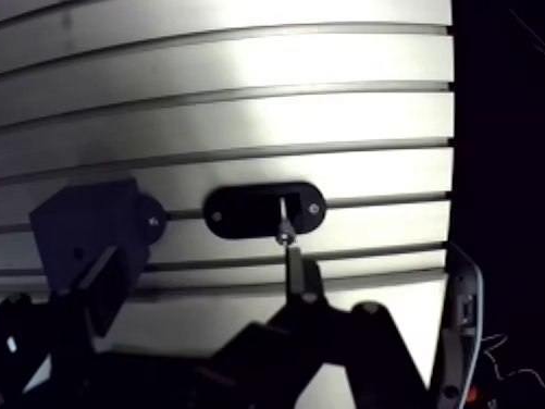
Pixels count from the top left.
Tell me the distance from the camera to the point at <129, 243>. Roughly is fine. 32 centimeters
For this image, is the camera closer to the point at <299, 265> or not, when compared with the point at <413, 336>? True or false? True
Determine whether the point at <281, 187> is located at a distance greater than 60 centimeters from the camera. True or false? False
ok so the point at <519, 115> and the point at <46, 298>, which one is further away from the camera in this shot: The point at <519, 115>
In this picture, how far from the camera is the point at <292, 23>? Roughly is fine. 31 centimeters
